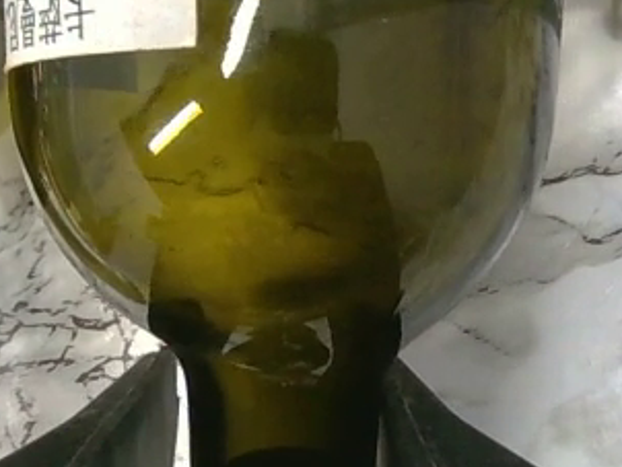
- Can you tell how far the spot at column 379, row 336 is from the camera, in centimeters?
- 11.4 cm
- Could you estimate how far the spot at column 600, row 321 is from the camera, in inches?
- 5.9 in
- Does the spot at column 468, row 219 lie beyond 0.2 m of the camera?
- no
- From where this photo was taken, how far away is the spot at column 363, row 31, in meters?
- 0.095 m
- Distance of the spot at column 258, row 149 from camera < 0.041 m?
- no
